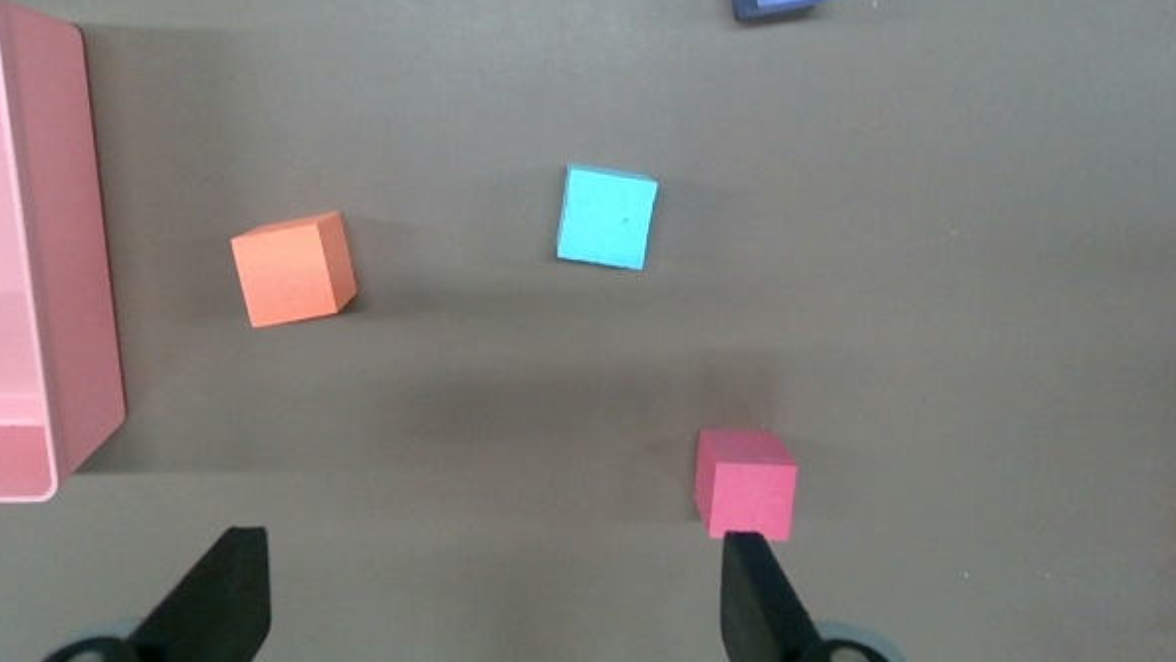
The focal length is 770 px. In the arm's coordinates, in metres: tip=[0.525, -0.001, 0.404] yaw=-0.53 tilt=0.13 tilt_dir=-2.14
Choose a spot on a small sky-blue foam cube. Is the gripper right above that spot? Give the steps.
Small sky-blue foam cube: pixel (605, 220)
Going straight down, the gripper lands at: (536, 223)
Error right in the image ≈ 0.048 m
Error up in the image ≈ 0.011 m
Image right, in the arm's axes = (cos(yaw), sin(yaw)) = (cos(-0.53), sin(-0.53)) = (0.863, -0.506)
Image up, in the arm's axes = (-sin(yaw), cos(yaw)) = (0.506, 0.863)
Move = error right × image right + error up × image up = 0.048 × (0.863, -0.506) + 0.011 × (0.506, 0.863) = (0.047, -0.015) m
Target = tip + move = (0.525, -0.001) + (0.047, -0.015) = (0.572, -0.016) m
Length of the move = √(0.047² + (-0.015)²) = 0.049 m
Lined up (within 0.02 m)? 0.049 ≥ 0.02, so no
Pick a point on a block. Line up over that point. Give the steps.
Block: pixel (296, 274)
Going straight down, the gripper lands at: (536, 223)
Error right in the image ≈ -0.158 m
Error up in the image ≈ -0.021 m
Image right, in the arm's axes = (cos(yaw), sin(yaw)) = (cos(-0.53), sin(-0.53)) = (0.863, -0.506)
Image up, in the arm's axes = (-sin(yaw), cos(yaw)) = (0.506, 0.863)
Move = error right × image right + error up × image up = -0.158 × (0.863, -0.506) + (-0.021) × (0.506, 0.863) = (-0.147, 0.062) m
Target = tip + move = (0.525, -0.001) + (-0.147, 0.062) = (0.378, 0.061) m
Length of the move = √((-0.147)² + 0.062²) = 0.160 m
Lined up to begin with (within 0.02 m)? 0.160 ≥ 0.02, so no
